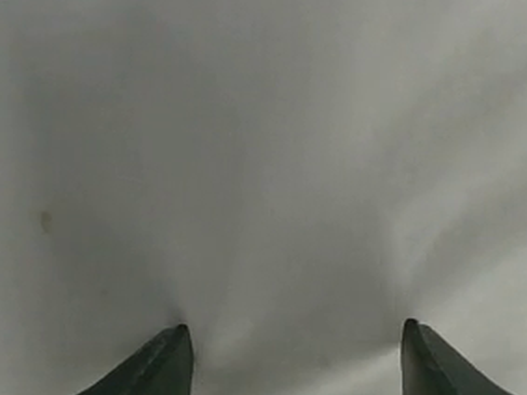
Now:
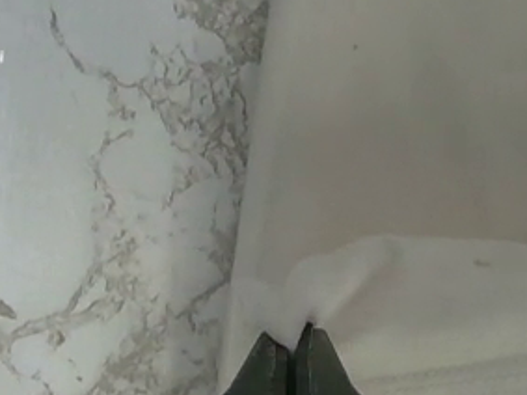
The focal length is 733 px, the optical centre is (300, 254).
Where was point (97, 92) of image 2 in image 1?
out of view
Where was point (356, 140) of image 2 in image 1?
out of view
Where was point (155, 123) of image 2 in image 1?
out of view
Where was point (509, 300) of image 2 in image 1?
out of view
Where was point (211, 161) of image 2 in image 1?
out of view
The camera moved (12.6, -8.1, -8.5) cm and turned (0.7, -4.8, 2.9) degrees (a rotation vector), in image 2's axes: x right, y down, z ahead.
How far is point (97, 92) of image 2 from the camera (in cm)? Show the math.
In image 1: out of view, so can't triangulate
Estimated depth ≈ 19.9 cm
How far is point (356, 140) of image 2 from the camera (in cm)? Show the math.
In image 1: out of view, so can't triangulate
Estimated depth ≈ 21.5 cm
